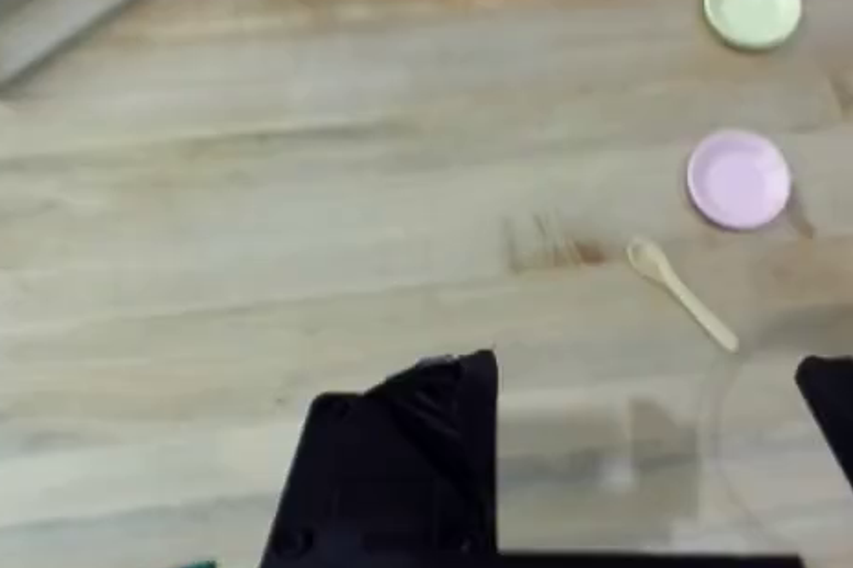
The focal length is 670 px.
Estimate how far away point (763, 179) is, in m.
0.520
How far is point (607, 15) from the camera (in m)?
0.551
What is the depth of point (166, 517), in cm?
46.5
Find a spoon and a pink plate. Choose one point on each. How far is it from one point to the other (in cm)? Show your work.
Spoon: at (648, 260), depth ≈ 51.0 cm
Pink plate: at (738, 171), depth ≈ 52.1 cm
Gap in the image plane ≈ 10.1 cm
Depth gap = 52.1 - 51.0 = 1.1 cm
Total distance = √(gap in the image plane² + depth gap²) = √(10.1² + 1.1²) = 10.2 cm
